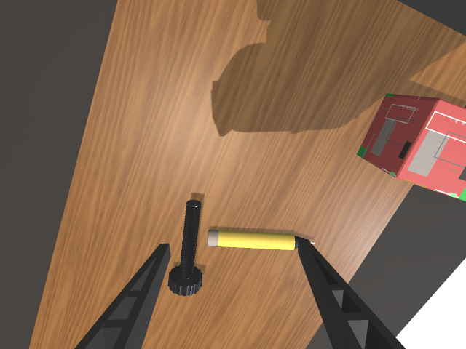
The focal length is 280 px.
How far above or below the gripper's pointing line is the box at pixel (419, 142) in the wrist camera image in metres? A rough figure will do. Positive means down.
-0.02

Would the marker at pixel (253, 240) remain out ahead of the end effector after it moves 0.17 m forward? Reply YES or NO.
NO

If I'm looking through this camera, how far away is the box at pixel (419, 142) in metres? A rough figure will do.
0.16

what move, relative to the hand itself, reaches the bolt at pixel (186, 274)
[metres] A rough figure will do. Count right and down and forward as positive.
-0.04, 0.10, 0.11

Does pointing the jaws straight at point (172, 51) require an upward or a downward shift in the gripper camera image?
up

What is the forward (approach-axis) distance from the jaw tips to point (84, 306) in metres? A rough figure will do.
0.13

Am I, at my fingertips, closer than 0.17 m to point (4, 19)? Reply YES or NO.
NO

